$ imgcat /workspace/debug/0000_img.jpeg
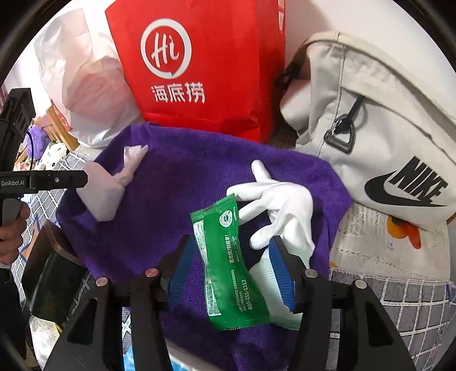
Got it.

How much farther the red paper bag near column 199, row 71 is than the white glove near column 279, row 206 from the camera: 2 cm.
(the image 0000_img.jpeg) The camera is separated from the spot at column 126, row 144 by 26 cm.
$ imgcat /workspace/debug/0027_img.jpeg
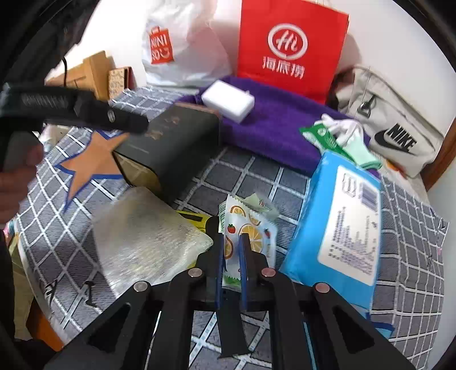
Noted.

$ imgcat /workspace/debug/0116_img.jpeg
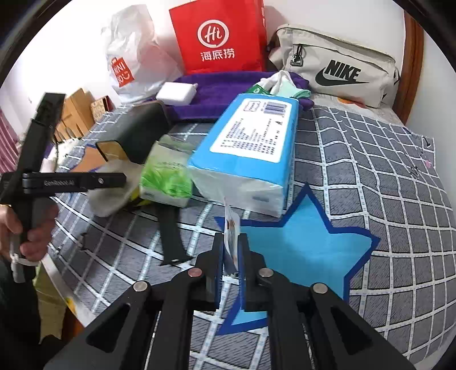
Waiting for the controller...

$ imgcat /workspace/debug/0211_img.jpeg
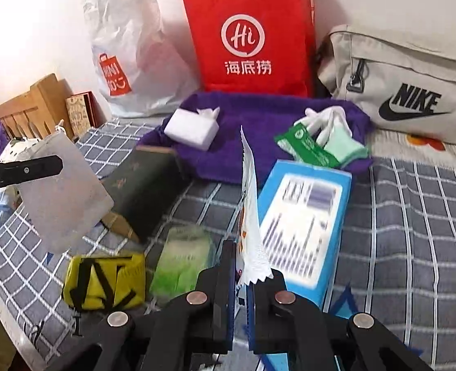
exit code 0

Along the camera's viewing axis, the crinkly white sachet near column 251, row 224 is 11 cm out.
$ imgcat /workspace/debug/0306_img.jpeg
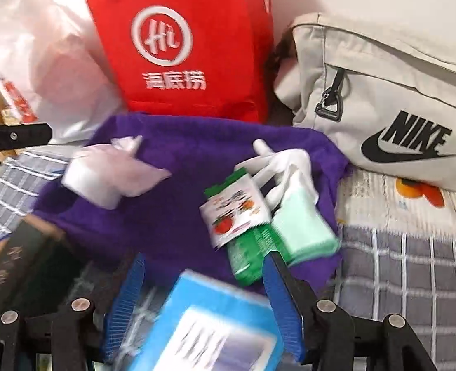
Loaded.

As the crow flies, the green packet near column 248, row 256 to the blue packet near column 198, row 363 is 11 cm.
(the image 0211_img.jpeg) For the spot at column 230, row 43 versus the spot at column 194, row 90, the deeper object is the spot at column 194, row 90.
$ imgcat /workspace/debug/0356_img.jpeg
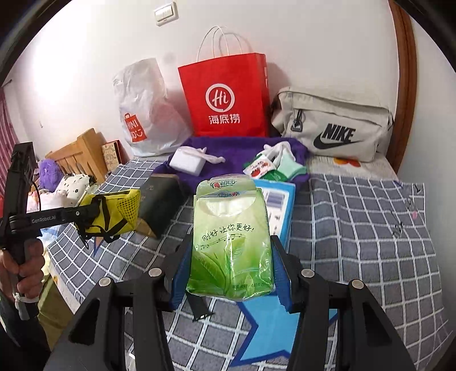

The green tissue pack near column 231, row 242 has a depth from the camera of 10 cm.
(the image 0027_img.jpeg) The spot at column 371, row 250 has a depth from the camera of 11 cm.
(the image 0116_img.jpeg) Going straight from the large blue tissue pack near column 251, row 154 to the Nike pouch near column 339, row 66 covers 37 cm.
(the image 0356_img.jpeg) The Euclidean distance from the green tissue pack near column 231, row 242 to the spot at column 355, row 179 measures 39 cm.
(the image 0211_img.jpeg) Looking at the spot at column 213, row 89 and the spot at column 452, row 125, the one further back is the spot at column 213, row 89.
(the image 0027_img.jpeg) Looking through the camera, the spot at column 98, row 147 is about 24 cm away.
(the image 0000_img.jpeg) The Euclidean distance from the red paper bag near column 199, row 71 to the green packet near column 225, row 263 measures 20 cm.
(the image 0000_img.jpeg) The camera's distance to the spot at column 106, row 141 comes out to 27 cm.
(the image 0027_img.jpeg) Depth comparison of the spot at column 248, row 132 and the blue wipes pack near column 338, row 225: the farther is the spot at column 248, row 132.
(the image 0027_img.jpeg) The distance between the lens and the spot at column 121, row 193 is 19 cm.
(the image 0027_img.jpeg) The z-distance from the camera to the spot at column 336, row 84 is 31 cm.
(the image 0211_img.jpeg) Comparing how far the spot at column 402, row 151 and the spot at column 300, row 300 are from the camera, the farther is the spot at column 402, row 151.
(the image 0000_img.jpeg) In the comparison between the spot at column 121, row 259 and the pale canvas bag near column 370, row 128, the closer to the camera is the pale canvas bag near column 370, row 128.
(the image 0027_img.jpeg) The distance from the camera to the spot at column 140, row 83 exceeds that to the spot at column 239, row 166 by 37 cm.
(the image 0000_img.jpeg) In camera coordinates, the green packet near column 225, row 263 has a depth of 14 cm.
